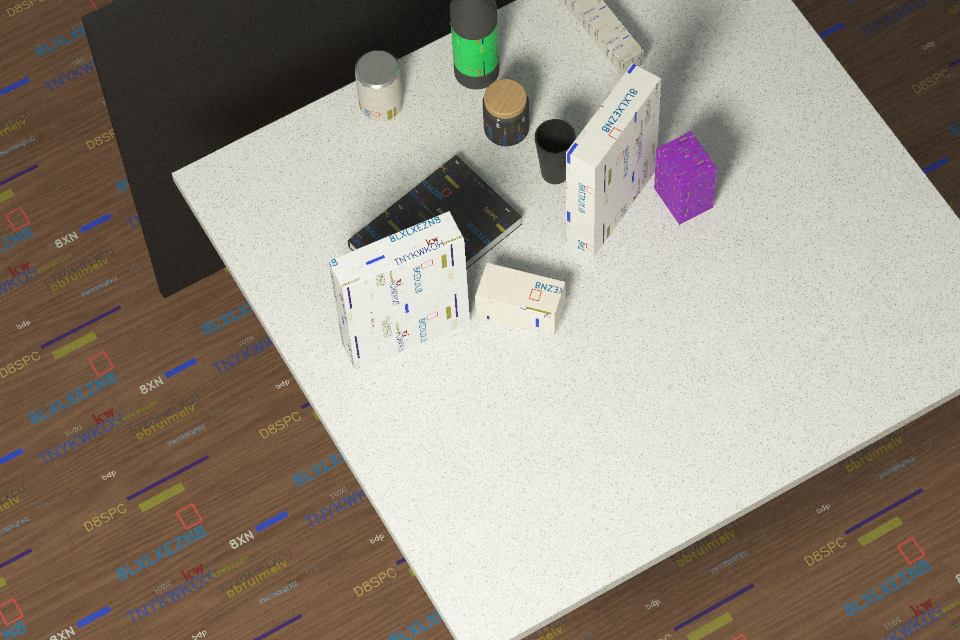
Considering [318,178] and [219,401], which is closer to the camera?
[318,178]

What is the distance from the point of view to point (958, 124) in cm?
548.4

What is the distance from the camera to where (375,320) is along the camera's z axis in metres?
4.20

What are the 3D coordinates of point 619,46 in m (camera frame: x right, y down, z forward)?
(0.232, -0.454, 4.525)

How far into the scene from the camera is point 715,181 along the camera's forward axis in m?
4.35

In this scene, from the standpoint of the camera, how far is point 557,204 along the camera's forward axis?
4.44m

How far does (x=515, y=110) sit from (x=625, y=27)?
1.006ft

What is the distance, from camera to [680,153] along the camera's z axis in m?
4.33

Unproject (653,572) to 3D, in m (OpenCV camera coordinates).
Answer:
(0.322, 0.469, 5.061)

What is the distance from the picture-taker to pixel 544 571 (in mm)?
4146

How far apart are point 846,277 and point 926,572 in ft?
2.95

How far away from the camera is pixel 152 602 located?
5.06 meters

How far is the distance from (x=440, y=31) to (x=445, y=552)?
4.236ft

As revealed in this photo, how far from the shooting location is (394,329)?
4.25 metres

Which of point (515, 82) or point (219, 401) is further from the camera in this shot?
point (219, 401)

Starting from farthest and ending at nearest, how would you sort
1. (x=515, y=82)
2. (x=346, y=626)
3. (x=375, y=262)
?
1. (x=346, y=626)
2. (x=515, y=82)
3. (x=375, y=262)

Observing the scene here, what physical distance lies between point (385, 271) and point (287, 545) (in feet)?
3.81
